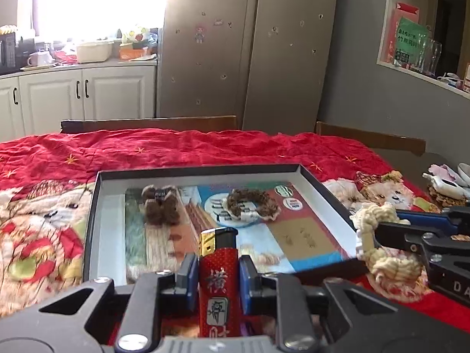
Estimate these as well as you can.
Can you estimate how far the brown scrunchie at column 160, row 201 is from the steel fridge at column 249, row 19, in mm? ~1254 millimeters
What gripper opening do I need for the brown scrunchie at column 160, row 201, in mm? ~41 millimeters
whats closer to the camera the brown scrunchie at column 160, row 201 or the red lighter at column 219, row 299 the red lighter
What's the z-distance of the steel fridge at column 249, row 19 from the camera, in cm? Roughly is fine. ~122 centimeters
